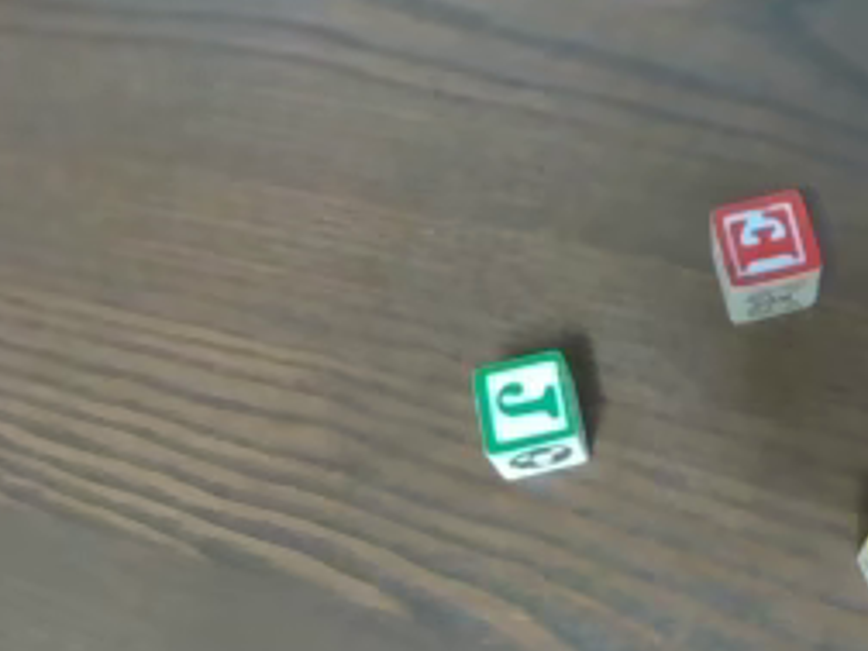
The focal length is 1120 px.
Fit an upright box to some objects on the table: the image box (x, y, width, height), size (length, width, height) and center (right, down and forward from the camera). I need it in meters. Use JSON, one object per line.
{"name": "green letter block", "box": [475, 351, 114, 128], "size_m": [0.033, 0.031, 0.031], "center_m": [0.034, 0.032, 0.368]}

